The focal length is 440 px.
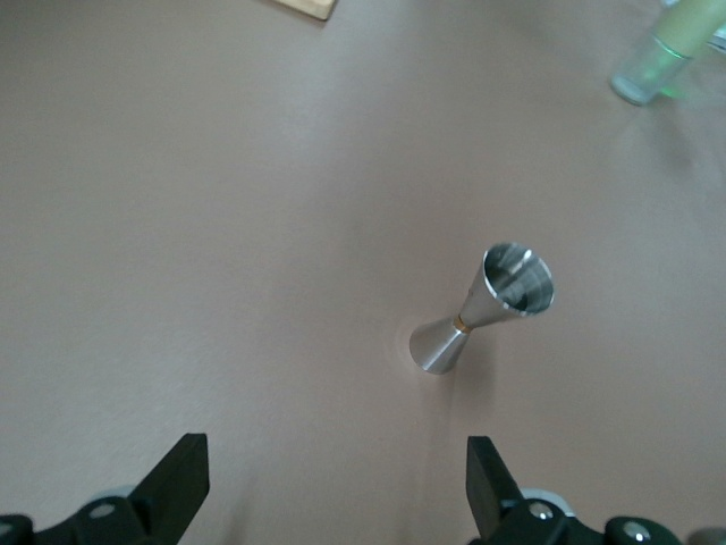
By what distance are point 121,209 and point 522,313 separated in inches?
11.31

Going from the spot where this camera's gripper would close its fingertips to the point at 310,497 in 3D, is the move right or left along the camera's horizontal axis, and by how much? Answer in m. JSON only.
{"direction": "left", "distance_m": 0.024}

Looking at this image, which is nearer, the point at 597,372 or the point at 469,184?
the point at 597,372

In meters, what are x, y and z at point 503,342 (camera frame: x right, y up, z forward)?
(0.114, -0.055, 0.369)

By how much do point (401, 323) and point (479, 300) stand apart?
0.093 meters

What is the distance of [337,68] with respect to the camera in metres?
0.483

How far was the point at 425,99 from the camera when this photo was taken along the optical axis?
0.506 m

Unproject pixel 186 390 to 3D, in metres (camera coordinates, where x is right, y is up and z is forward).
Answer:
(-0.113, -0.071, 0.275)

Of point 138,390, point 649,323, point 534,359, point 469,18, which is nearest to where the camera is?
point 138,390

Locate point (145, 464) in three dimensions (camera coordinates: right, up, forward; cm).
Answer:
(-12.6, -10.7, 24.9)

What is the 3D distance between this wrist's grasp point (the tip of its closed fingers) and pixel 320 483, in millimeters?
127

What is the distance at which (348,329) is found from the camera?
1.085ft

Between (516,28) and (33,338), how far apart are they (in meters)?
0.725

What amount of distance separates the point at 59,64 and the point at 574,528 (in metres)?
0.473

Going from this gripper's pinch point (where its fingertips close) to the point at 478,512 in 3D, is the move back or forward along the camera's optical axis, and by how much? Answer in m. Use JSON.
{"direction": "back", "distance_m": 0.031}

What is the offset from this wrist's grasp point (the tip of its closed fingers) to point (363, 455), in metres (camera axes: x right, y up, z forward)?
(0.008, -0.055, 0.124)

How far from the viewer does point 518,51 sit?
0.636 meters

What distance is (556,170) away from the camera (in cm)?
51.6

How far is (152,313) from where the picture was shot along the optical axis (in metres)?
0.292

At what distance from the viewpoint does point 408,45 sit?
1.811 feet

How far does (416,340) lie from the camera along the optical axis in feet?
1.112

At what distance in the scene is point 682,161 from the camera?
2.040 feet

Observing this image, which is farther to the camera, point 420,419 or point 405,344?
point 405,344

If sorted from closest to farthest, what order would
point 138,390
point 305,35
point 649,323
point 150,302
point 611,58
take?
1. point 138,390
2. point 150,302
3. point 649,323
4. point 305,35
5. point 611,58

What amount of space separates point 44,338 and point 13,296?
35 millimetres

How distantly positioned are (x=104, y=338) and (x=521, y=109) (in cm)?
52.4

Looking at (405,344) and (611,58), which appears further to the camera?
(611,58)
